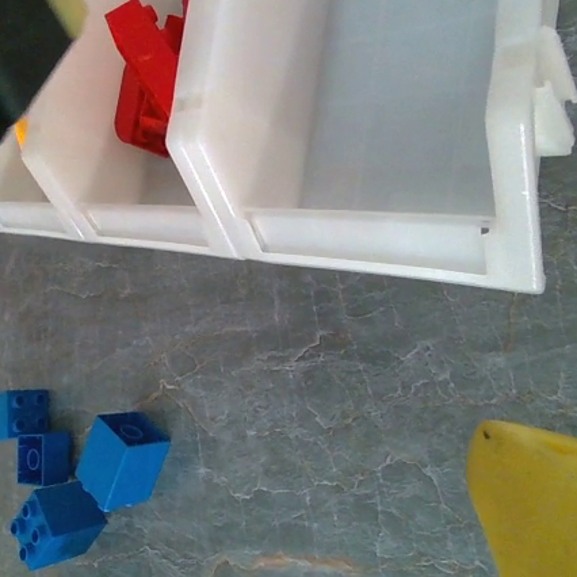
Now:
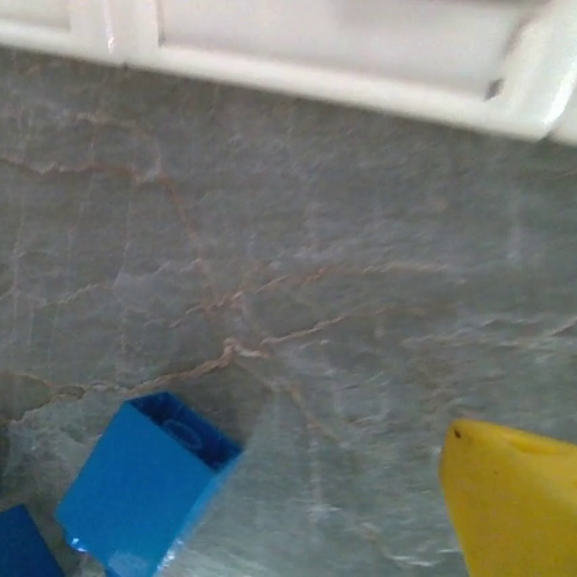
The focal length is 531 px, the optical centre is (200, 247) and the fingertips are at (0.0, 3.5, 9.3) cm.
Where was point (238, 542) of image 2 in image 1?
[170, 492]
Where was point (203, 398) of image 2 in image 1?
[152, 414]
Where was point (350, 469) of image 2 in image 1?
[213, 447]
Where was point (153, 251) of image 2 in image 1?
[129, 335]
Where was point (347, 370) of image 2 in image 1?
[209, 391]
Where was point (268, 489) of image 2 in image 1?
[182, 462]
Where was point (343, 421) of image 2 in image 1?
[209, 420]
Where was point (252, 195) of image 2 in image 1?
[166, 298]
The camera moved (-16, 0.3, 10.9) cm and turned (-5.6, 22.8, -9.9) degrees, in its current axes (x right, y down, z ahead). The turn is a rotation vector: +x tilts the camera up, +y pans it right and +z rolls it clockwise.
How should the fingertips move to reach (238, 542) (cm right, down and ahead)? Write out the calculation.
In image 1: (170, 492)
Lens distortion: small
Without the rotation = (170, 492) rotated by (5.6, -22.8, 9.9) degrees = (-96, 429)
Disparity in x = -96 - 238 = -334 px
Pixels from centre = -96 - 200 = -296 px
Depth = (focal length * move right - pixels from centre * move ahead) / disparity = (531 * (-16) - (-296) * 10.9) / (-334) = (-8496 - (-3226.4)) / (-334) = -5269.6 / (-334) = 15.8 cm
Right of the camera = (x - centre x) * depth / focal length = (238 - 200) * 15.8 / 531 = 1.1 cm
Down from the camera = (y - centre y) * depth / focal length = (542 - 247) * 15.8 / 531 = 8.8 cm
From the fingertips = (right, down, depth) - fingertips = (1.1, 8.8, 15.8) - (0.0, 3.5, 9.3) = (1.1, 5.3, 6.5) cm
Would closing now pinch that exact spot? no
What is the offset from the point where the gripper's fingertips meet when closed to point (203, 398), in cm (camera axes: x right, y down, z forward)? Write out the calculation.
In image 1: (152, 414)
Lens distortion: small
Without the rotation = (152, 414) rotated by (5.6, -22.8, 9.9) degrees = (-105, 345)
Disparity in x = -105 - 203 = -308 px
Pixels from centre = -105 - 200 = -305 px
Depth = (focal length * move right - pixels from centre * move ahead) / disparity = (531 * (-16) - (-305) * 10.9) / (-308) = (-8496 - (-3324.5)) / (-308) = -5171.5 / (-308) = 16.8 cm
Right of the camera = (x - centre x) * depth / focal length = (203 - 200) * 16.8 / 531 = 0.1 cm
Down from the camera = (y - centre y) * depth / focal length = (398 - 247) * 16.8 / 531 = 4.8 cm
From the fingertips = (right, down, depth) - fingertips = (0.1, 4.8, 16.8) - (0.0, 3.5, 9.3) = (0.1, 1.3, 7.5) cm
Would closing now pinch that exact spot? no
